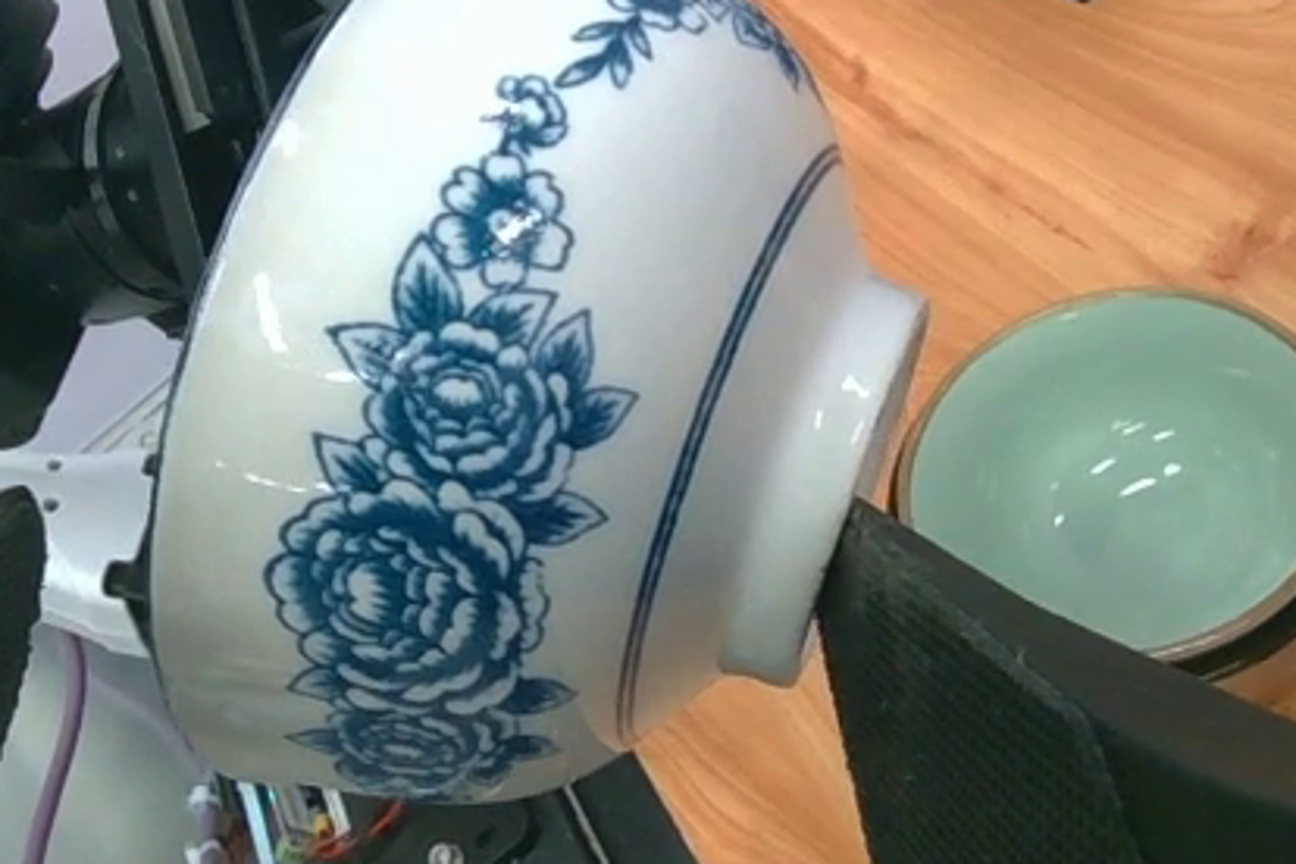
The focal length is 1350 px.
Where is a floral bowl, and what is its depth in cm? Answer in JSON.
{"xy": [552, 336], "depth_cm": 11.9}
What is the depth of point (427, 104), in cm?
12.1
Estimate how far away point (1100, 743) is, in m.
0.082
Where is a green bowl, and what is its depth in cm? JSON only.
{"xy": [1131, 449], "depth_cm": 41.3}
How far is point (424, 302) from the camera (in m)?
0.118
